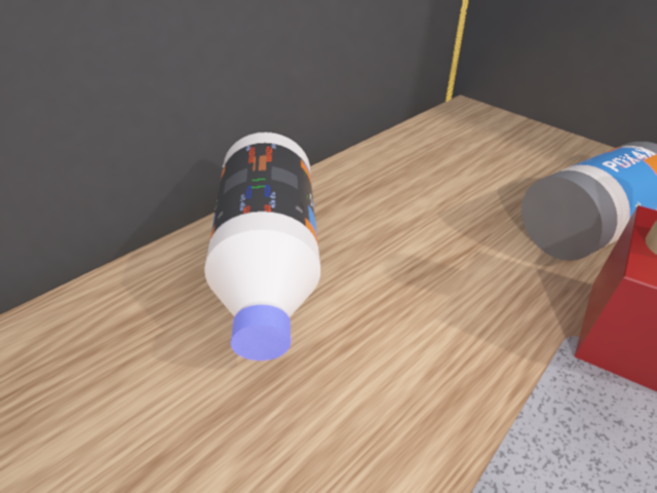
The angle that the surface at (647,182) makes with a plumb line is 50°.
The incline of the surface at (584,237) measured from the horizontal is 90°.
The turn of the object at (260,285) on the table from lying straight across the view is 85°.
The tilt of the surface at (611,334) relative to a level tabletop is 90°.
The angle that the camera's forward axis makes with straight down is 48°.
